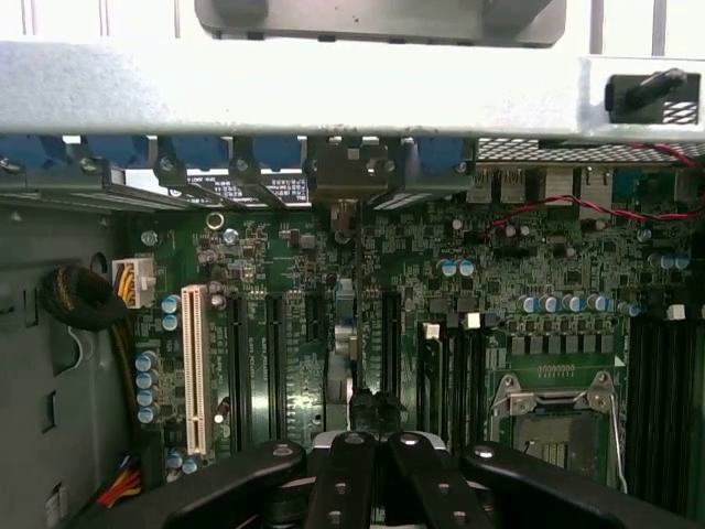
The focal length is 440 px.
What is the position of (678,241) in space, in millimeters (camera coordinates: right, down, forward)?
(187, -16, 246)

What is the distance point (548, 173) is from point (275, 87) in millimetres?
169

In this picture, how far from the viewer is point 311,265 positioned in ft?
0.757

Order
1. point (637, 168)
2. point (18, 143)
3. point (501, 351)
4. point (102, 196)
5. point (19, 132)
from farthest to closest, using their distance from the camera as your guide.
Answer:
point (501, 351)
point (637, 168)
point (102, 196)
point (18, 143)
point (19, 132)

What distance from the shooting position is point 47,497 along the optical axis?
168mm

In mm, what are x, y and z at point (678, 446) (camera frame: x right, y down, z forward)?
(191, 104, 251)

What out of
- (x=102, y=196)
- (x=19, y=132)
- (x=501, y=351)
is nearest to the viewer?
(x=19, y=132)

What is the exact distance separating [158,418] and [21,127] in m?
0.190

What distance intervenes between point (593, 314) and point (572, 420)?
0.202 feet

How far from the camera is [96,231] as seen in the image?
0.204m

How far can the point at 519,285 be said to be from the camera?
23.9cm

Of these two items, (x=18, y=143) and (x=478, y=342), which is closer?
(x=18, y=143)

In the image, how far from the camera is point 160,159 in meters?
0.116

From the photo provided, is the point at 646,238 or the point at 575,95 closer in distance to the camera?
the point at 575,95

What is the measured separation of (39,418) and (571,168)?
25.1 cm

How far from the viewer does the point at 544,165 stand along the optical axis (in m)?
0.203

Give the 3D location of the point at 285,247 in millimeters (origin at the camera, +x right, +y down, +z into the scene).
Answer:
(-35, -12, 229)

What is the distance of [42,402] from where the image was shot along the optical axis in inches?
6.49

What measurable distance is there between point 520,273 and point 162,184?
7.47 inches

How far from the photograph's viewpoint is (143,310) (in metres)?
0.226

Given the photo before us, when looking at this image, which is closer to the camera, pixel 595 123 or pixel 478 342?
pixel 595 123

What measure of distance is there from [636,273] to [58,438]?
29.7 centimetres

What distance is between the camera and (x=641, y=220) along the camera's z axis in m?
0.243
